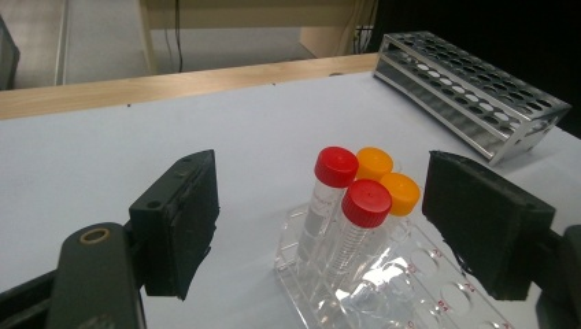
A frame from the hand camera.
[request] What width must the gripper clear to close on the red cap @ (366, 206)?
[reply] 20mm
